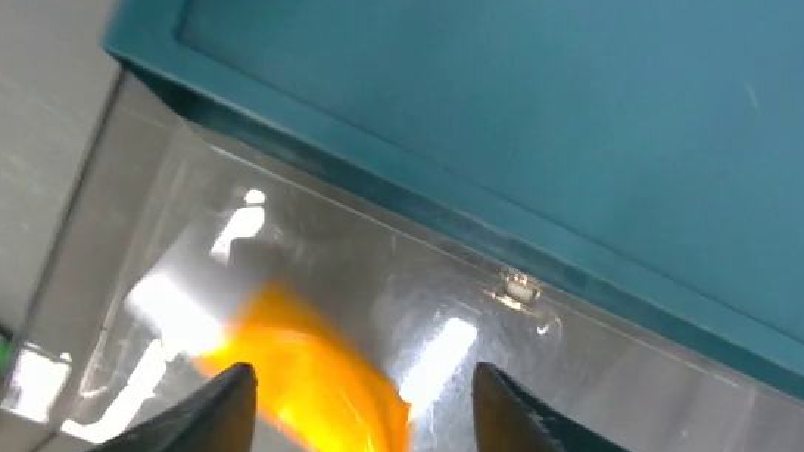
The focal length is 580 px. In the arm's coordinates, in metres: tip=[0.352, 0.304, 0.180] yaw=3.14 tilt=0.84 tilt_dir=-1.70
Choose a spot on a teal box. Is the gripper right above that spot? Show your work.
Teal box: pixel (616, 115)
Going straight down, the gripper lands at: (337, 337)
Error right in the image ≈ 0.068 m
Error up in the image ≈ 0.069 m
Image right, in the arm's axes = (cos(yaw), sin(yaw)) = (cos(3.14), sin(3.14)) = (-1.000, 0.002)
Image up, in the arm's axes = (-sin(yaw), cos(yaw)) = (-0.002, -1.000)
Move = error right × image right + error up × image up = 0.068 × (-1.000, 0.002) + 0.069 × (-0.002, -1.000) = (-0.068, -0.069) m
New position = tip + move = (0.352, 0.304) + (-0.068, -0.069) = (0.284, 0.235) m
Length of the move = √((-0.068)² + (-0.069)²) = 0.097 m
Lined up (within 0.02 m)? 0.097 ≥ 0.02, so no
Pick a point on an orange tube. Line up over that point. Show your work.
Orange tube: pixel (321, 393)
Going straight down, the gripper lands at: (337, 337)
Error right in the image ≈ -0.008 m
Error up in the image ≈ -0.019 m
Image right, in the arm's axes = (cos(yaw), sin(yaw)) = (cos(3.14), sin(3.14)) = (-1.000, 0.002)
Image up, in the arm's axes = (-sin(yaw), cos(yaw)) = (-0.002, -1.000)
Move = error right × image right + error up × image up = -0.008 × (-1.000, 0.002) + (-0.019) × (-0.002, -1.000) = (0.008, 0.019) m
New position = tip + move = (0.352, 0.304) + (0.008, 0.019) = (0.360, 0.323) m
Length of the move = √(0.008² + 0.019²) = 0.021 m
Lined up before moving (within 0.02 m)? 0.021 ≥ 0.02, so no
